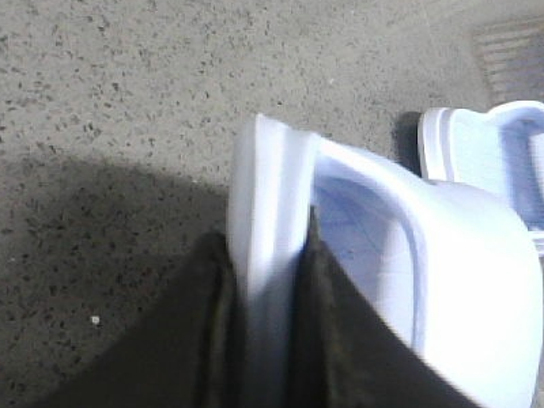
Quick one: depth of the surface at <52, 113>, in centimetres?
21.0 centimetres
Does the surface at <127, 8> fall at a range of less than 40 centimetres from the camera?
Yes
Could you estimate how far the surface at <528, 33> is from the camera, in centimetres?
68.9 centimetres
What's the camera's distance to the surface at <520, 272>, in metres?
0.170 metres
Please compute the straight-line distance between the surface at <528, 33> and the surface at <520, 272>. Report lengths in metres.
0.592 metres
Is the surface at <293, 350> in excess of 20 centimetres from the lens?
No
